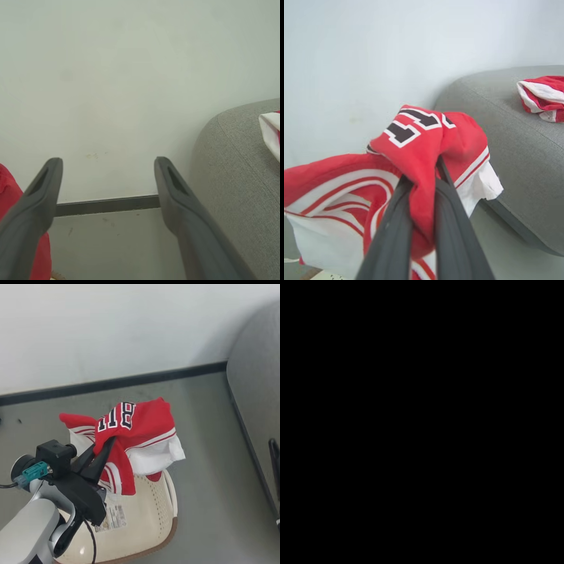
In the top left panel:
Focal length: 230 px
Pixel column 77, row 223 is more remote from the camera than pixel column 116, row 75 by 18.1 cm.
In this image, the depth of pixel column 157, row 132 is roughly 57.1 cm.
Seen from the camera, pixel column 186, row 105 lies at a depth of 53.8 cm.
